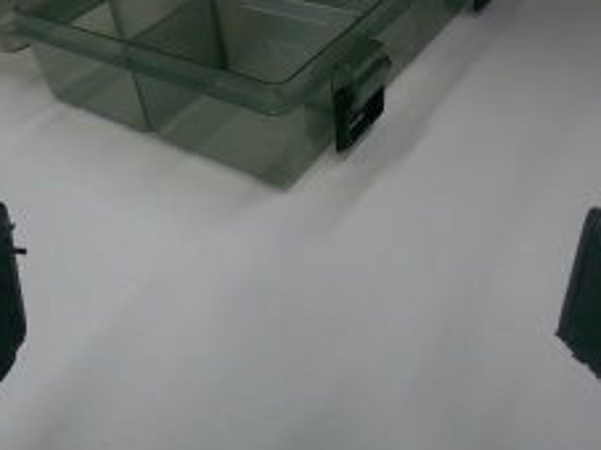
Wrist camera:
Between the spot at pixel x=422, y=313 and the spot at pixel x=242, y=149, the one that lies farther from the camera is the spot at pixel x=242, y=149.
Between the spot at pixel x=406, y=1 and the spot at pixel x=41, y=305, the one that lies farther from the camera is the spot at pixel x=406, y=1.
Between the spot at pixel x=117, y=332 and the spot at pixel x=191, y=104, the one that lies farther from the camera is the spot at pixel x=191, y=104.
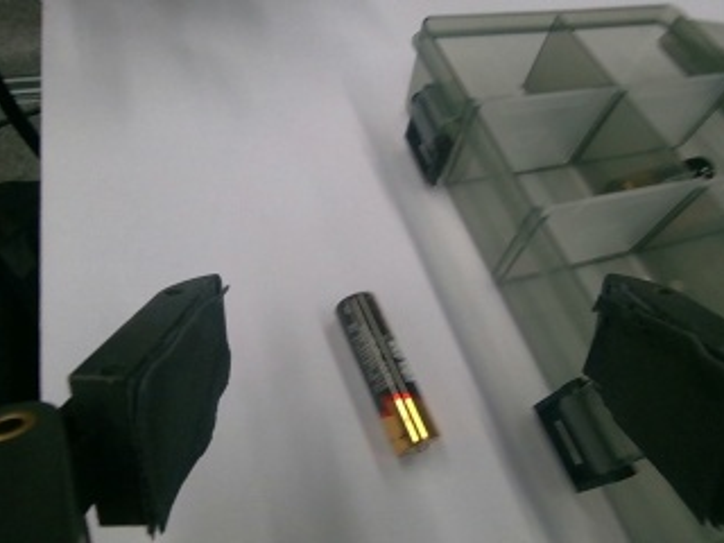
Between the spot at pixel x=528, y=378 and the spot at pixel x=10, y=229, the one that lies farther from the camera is the spot at pixel x=10, y=229.
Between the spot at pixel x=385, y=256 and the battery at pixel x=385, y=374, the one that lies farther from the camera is the spot at pixel x=385, y=256.
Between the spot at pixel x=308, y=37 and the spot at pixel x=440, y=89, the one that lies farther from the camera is the spot at pixel x=308, y=37.
